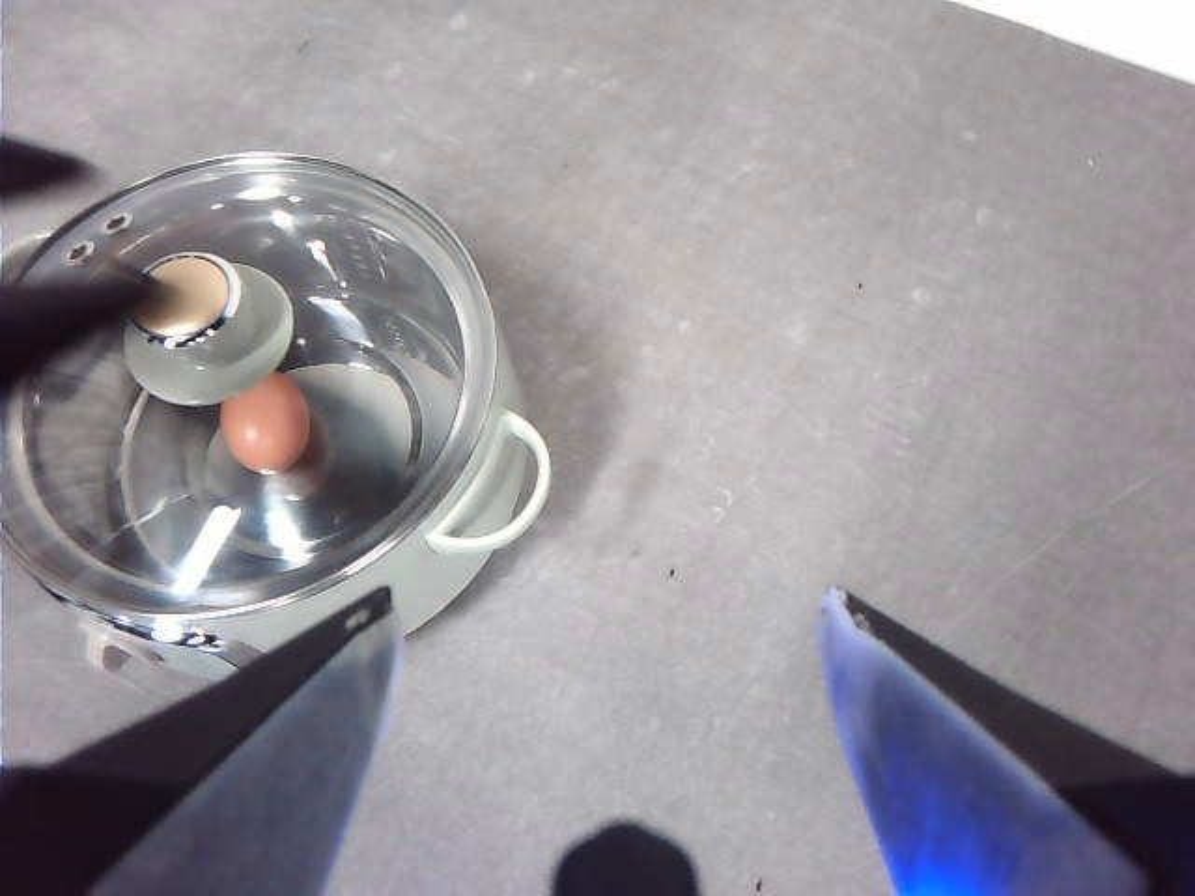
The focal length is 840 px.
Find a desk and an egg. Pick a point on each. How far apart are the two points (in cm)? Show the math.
Desk: pixel (839, 282), depth ≈ 56.5 cm
Egg: pixel (267, 420), depth ≈ 42.6 cm
Gap across the image ≈ 34.0 cm
Depth gap = 56.5 - 42.6 = 13.9 cm
Straight-line distance = sqrt(gap across the image^2 + depth gap^2) = sqrt(34.0^2 + 13.9^2) = 36.7 cm
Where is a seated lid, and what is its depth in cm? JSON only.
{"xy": [374, 374], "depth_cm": 50.9}
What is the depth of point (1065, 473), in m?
0.51
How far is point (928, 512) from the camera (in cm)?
50.3
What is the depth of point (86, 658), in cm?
46.9
